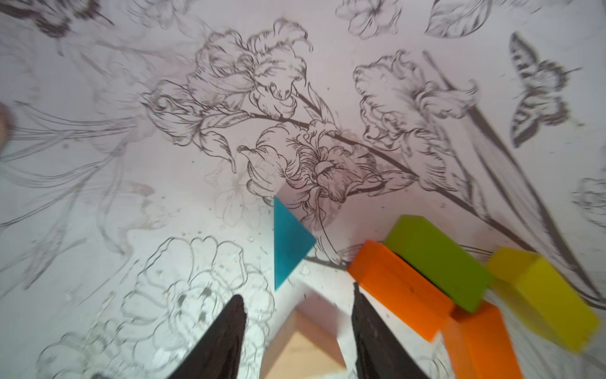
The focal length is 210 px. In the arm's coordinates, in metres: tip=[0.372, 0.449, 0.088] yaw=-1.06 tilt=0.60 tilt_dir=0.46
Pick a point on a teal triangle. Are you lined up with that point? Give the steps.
Teal triangle: pixel (290, 244)
Going straight down, the gripper lands at: (295, 268)
Gap right in the picture: about -0.004 m
Gap up in the picture: about 0.021 m
Picture right, in the arm's axes = (cos(yaw), sin(yaw)) = (cos(-1.06), sin(-1.06)) = (0.489, -0.872)
Picture up, in the arm's axes = (-sin(yaw), cos(yaw)) = (0.872, 0.489)
Move = gap right * picture right + gap up * picture up = -0.004 * (0.489, -0.872) + 0.021 * (0.872, 0.489) = (0.016, 0.014) m
New position = tip + move = (0.372, 0.449) + (0.016, 0.014) = (0.388, 0.463) m
Length of the move = sqrt(0.016^2 + 0.014^2) = 0.021 m
Lined up (within 0.02 m)? 0.021 >= 0.02, so no
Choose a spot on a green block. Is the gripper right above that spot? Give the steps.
Green block: pixel (436, 259)
Going straight down, the gripper lands at: (295, 268)
Gap right in the picture: about 0.098 m
Gap up in the picture: about 0.011 m
Picture right, in the arm's axes = (cos(yaw), sin(yaw)) = (cos(-1.06), sin(-1.06)) = (0.489, -0.872)
Picture up, in the arm's axes = (-sin(yaw), cos(yaw)) = (0.872, 0.489)
Move = gap right * picture right + gap up * picture up = 0.098 * (0.489, -0.872) + 0.011 * (0.872, 0.489) = (0.058, -0.080) m
New position = tip + move = (0.372, 0.449) + (0.058, -0.080) = (0.430, 0.369) m
Length of the move = sqrt(0.058^2 + (-0.080)^2) = 0.099 m
Lined up (within 0.02 m)? 0.099 >= 0.02, so no
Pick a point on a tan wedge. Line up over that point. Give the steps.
Tan wedge: pixel (302, 348)
Going straight down, the gripper lands at: (295, 268)
Gap right in the picture: about 0.003 m
Gap up in the picture: about -0.041 m
Picture right, in the arm's axes = (cos(yaw), sin(yaw)) = (cos(-1.06), sin(-1.06)) = (0.489, -0.872)
Picture up, in the arm's axes = (-sin(yaw), cos(yaw)) = (0.872, 0.489)
Move = gap right * picture right + gap up * picture up = 0.003 * (0.489, -0.872) + (-0.041) * (0.872, 0.489) = (-0.034, -0.023) m
New position = tip + move = (0.372, 0.449) + (-0.034, -0.023) = (0.338, 0.426) m
Length of the move = sqrt((-0.034)^2 + (-0.023)^2) = 0.041 m
Lined up already (within 0.02 m)? 0.041 >= 0.02, so no
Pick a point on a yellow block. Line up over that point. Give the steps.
Yellow block: pixel (544, 295)
Going straight down, the gripper lands at: (295, 268)
Gap right in the picture: about 0.176 m
Gap up in the picture: about -0.013 m
Picture right, in the arm's axes = (cos(yaw), sin(yaw)) = (cos(-1.06), sin(-1.06)) = (0.489, -0.872)
Picture up, in the arm's axes = (-sin(yaw), cos(yaw)) = (0.872, 0.489)
Move = gap right * picture right + gap up * picture up = 0.176 * (0.489, -0.872) + (-0.013) * (0.872, 0.489) = (0.075, -0.160) m
New position = tip + move = (0.372, 0.449) + (0.075, -0.160) = (0.447, 0.289) m
Length of the move = sqrt(0.075^2 + (-0.160)^2) = 0.177 m
Lined up already (within 0.02 m)? 0.177 >= 0.02, so no
